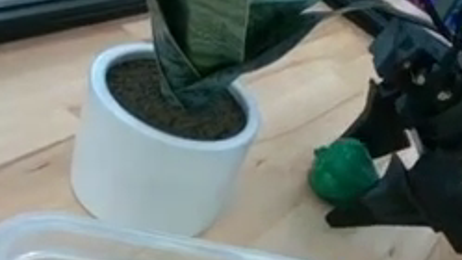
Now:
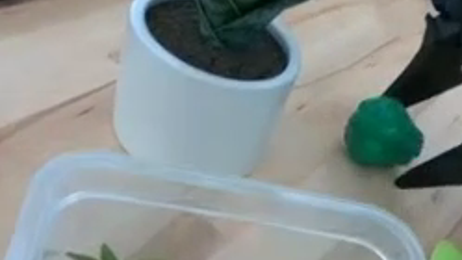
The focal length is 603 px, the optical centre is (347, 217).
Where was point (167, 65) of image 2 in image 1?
[127, 125]
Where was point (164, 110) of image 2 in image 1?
[121, 168]
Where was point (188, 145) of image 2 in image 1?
[145, 202]
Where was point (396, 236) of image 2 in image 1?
out of view
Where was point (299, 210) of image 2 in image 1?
out of view
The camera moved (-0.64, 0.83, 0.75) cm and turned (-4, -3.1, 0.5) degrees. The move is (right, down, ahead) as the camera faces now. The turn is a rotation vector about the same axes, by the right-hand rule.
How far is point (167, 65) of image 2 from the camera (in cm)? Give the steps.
Match in image 1: (127, 125)
Lens distortion: small
Corrected for the turn = (127, 125) rotated by (4, 3.1, -0.5) degrees = (160, 85)
Disparity in y = 85 − 65 = 20 px
Pixels from centre = 85 − 217 = -132 px
Depth = (focal length × move down − pixels from centre × move ahead) / disparity = (603 × 0.83 − (-132) × 0.75) / 20 = (500.49 − (-99)) / 20 = 599.49 / 20 = 30.0 cm
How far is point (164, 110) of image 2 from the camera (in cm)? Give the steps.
Match in image 1: (121, 168)
Lens distortion: small
Corrected for the turn = (121, 168) rotated by (4, 3.1, -0.5) degrees = (155, 128)
Disparity in y = 128 − 110 = 18 px
Pixels from centre = 128 − 217 = -89 px
Depth = (focal length × move down − pixels from centre × move ahead) / disparity = (603 × 0.83 − (-89) × 0.75) / 18 = (500.49 − (-66.75)) / 18 = 567.24 / 18 = 31.5 cm
